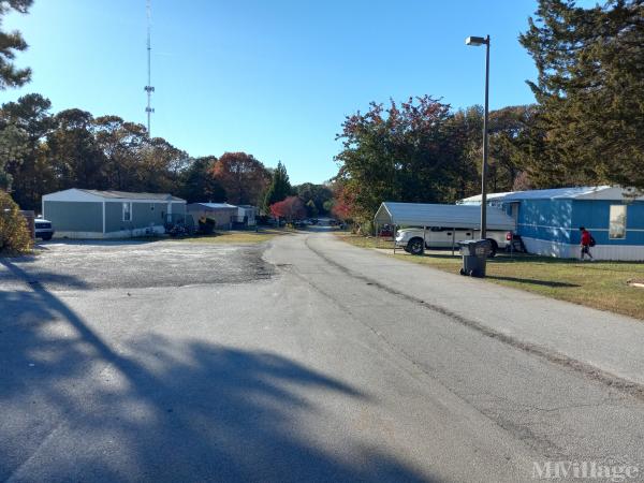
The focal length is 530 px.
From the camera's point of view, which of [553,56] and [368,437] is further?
[553,56]

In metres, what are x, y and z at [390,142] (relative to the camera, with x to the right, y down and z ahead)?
(5.27, -7.67, 40.72)

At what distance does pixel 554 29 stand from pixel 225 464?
14.6m

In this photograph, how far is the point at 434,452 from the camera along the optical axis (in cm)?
402

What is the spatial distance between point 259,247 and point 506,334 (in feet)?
73.3

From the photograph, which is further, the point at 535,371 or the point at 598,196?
the point at 598,196

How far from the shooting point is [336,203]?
6912cm

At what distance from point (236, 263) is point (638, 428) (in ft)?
52.0

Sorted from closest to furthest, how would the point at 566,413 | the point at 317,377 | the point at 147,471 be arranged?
the point at 147,471 → the point at 566,413 → the point at 317,377

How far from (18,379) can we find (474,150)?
44.9m

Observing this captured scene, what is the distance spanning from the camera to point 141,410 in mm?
4793

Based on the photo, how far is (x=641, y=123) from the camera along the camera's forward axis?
12.4m

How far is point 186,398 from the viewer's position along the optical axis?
5129 millimetres

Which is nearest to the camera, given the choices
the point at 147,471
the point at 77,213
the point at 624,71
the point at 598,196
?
the point at 147,471

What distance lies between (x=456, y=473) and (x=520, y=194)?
2681 cm

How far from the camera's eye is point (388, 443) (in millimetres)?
4152

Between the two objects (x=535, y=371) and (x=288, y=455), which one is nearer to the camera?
(x=288, y=455)

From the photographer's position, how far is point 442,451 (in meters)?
4.04

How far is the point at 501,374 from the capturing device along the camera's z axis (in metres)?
6.12

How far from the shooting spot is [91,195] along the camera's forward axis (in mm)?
38875

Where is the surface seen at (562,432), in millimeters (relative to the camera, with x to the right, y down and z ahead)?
(2037, 1610, 4453)

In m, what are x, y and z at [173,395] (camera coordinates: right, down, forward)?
(-1.47, 1.52, 5.21)

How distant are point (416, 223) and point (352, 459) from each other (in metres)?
22.8
